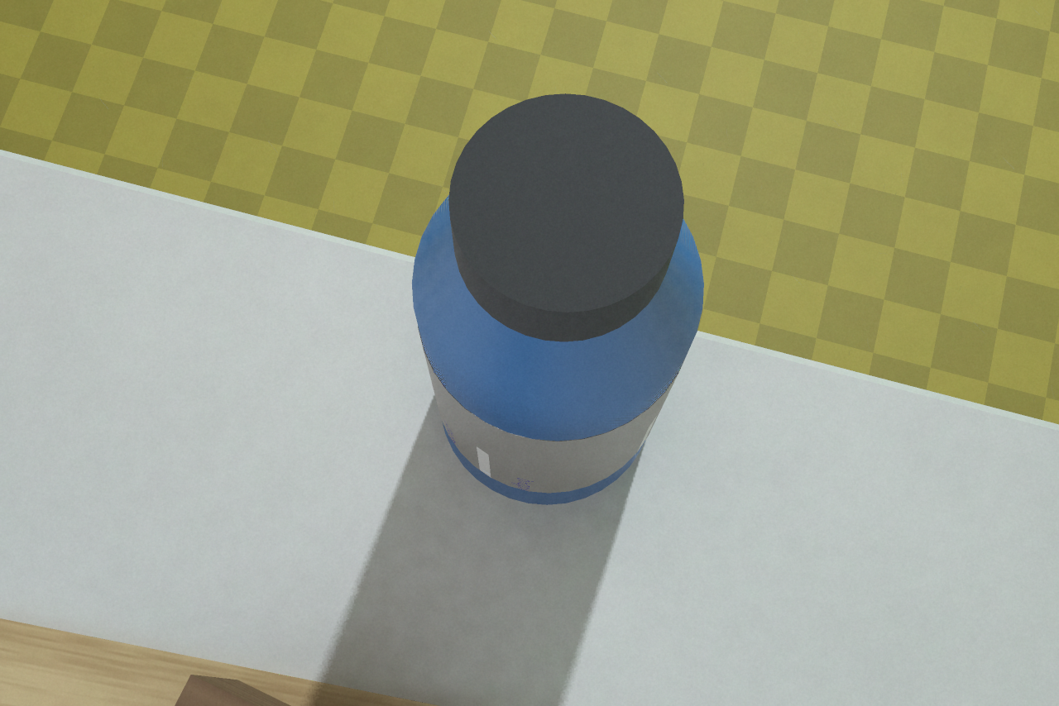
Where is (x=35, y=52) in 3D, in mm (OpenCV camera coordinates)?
(-424, -259, 1081)

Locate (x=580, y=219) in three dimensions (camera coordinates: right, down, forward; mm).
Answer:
(6, -17, 159)

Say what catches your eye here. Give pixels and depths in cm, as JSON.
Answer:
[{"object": "bottle", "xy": [557, 296], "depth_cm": 15.6}]

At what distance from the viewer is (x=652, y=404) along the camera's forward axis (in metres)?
0.20

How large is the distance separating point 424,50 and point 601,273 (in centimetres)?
96.7

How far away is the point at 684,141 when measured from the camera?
1.06 m

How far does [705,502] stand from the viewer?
0.840 ft

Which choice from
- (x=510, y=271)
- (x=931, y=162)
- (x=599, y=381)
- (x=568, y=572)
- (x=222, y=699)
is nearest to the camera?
(x=510, y=271)

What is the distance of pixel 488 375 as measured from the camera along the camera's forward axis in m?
0.18

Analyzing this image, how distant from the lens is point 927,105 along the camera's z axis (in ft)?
3.53

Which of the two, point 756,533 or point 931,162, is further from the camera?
point 931,162

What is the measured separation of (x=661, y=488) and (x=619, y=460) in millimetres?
29

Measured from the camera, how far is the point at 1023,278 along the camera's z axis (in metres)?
1.03

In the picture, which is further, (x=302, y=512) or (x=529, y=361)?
(x=302, y=512)

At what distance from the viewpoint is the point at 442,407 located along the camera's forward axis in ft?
0.72

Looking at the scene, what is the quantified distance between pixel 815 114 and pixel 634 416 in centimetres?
93.3

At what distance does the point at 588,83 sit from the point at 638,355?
931 millimetres

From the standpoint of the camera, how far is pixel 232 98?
1071mm
